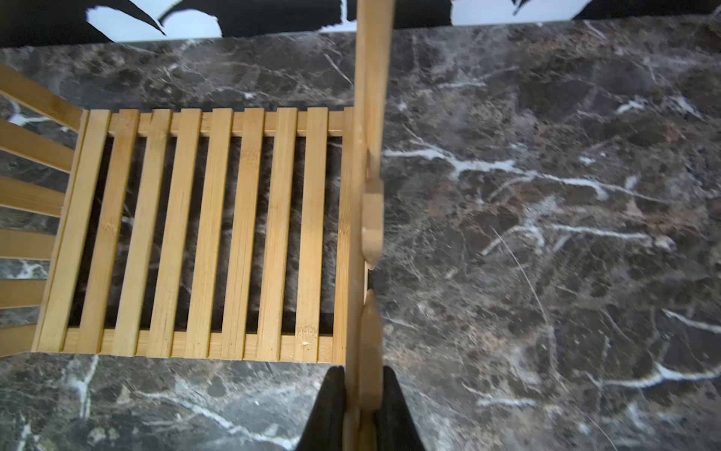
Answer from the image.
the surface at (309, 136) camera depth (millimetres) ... 233
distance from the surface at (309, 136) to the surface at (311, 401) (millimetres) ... 217
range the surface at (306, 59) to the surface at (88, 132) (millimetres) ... 219
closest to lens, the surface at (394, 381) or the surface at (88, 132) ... surface at (394, 381)
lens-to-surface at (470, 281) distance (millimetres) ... 226
